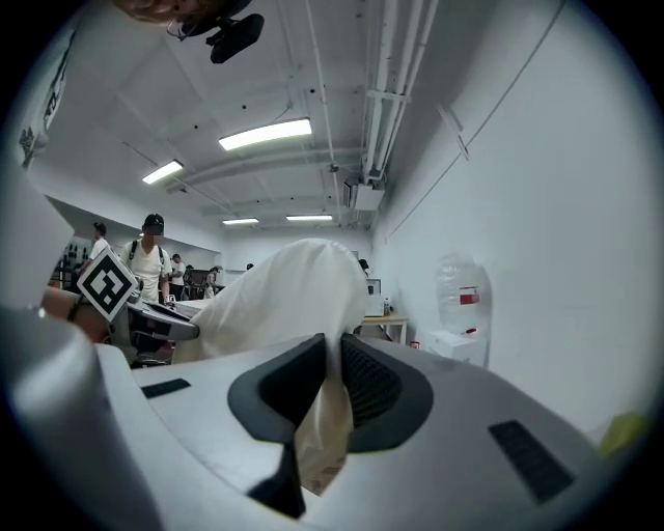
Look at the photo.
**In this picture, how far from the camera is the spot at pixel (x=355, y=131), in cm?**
227.3

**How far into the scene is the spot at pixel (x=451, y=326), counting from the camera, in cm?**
84.5

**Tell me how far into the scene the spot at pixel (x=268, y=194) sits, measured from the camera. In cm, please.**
416.3

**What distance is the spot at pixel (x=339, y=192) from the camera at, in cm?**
391.0

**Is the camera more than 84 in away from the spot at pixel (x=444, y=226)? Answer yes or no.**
No.

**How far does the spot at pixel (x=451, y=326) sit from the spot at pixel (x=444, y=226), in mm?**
916

